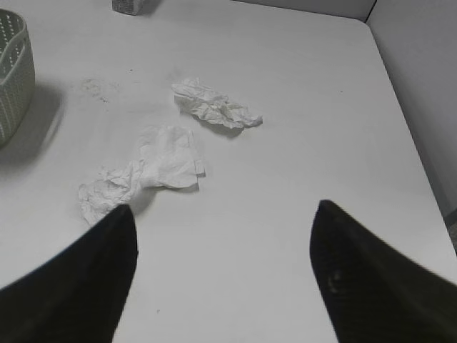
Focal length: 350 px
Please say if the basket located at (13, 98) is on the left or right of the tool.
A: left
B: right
A

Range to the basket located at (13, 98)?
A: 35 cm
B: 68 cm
A

